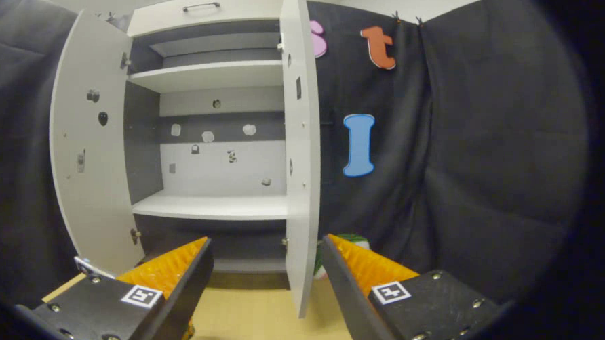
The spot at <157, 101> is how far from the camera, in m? Roughly 0.65 m.
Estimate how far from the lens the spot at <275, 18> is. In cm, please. Roughly 47 cm.
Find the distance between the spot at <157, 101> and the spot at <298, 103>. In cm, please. Roughly 63 cm.
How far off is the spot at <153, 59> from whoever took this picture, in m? Roughly 0.56 m.
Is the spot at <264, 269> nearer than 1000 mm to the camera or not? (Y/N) Y.
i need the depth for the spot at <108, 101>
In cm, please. Roughly 36 cm.
